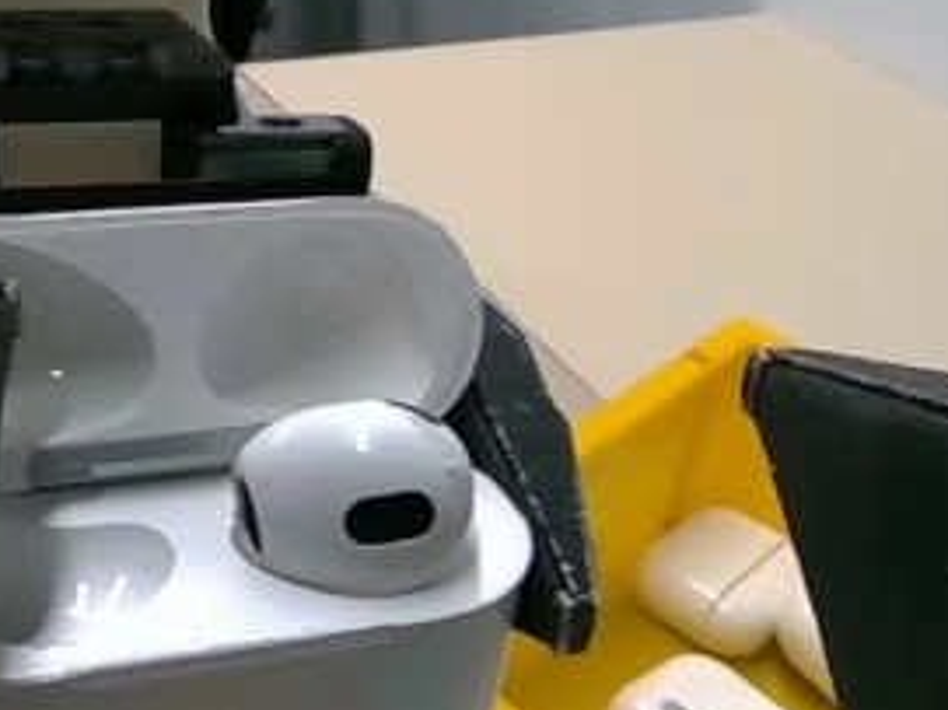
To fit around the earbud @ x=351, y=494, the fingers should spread 0.8 inches.
